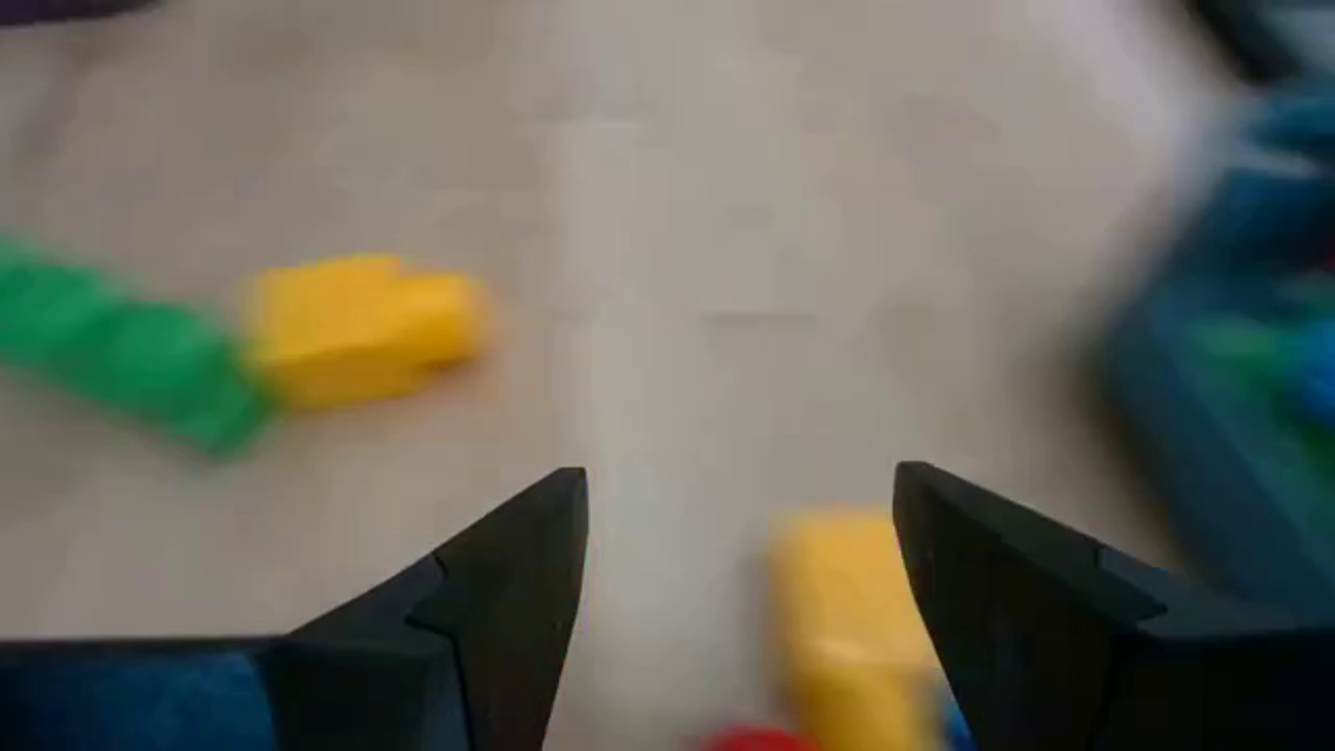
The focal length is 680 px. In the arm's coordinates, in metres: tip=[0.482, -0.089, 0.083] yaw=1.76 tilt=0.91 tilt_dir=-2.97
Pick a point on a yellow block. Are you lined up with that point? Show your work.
Yellow block: pixel (847, 614)
Where the gripper would land, going straight down: (702, 614)
Offset right in the image ≈ 0.030 m
Offset up in the image ≈ -0.007 m
Image right, in the arm's axes = (cos(yaw), sin(yaw)) = (cos(1.76), sin(1.76)) = (-0.188, 0.982)
Image up, in the arm's axes = (-sin(yaw), cos(yaw)) = (-0.982, -0.188)
Move = offset right × image right + offset up × image up = 0.030 × (-0.188, 0.982) + (-0.007) × (-0.982, -0.188) = (0.001, 0.031) m
Goal = tip + move = (0.482, -0.089) + (0.001, 0.031) = (0.483, -0.058) m
Length of the move = √(0.001² + 0.031²) = 0.031 m
Lined up (within 0.02 m)? 0.031 ≥ 0.02, so no
